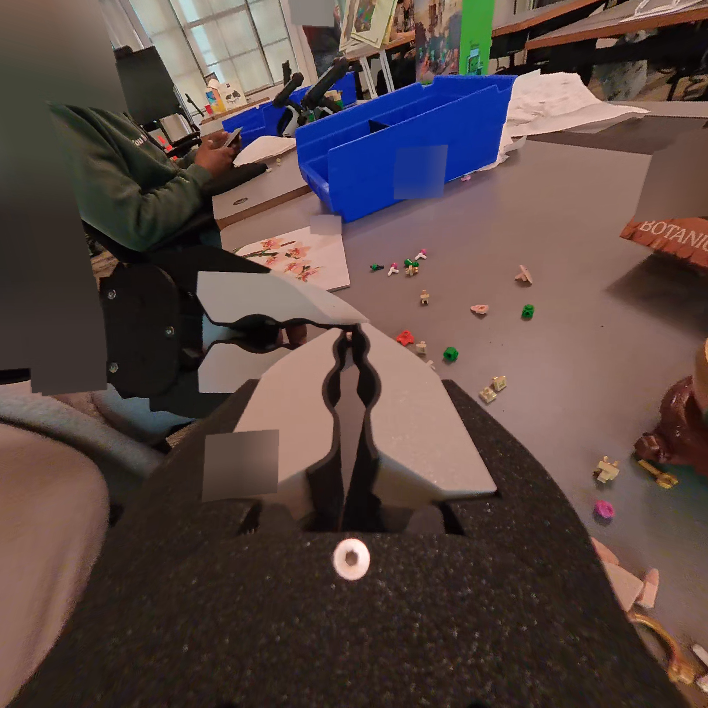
The depth at the point at [172, 332] is 15.6 centimetres.
The estimated distance from the point at [172, 332] to the point at [308, 270] is 25.1 centimetres.
Looking at the point at [308, 270] and the point at [90, 422], the camera sits closer to the point at [90, 422].
The range from the camera to the point at [547, 265] is 28.0 centimetres.
Of the two, the point at [54, 551] and the point at [523, 371], the farther is the point at [523, 371].
The point at [430, 397] and the point at [90, 422] sit about 23.7 centimetres from each other.
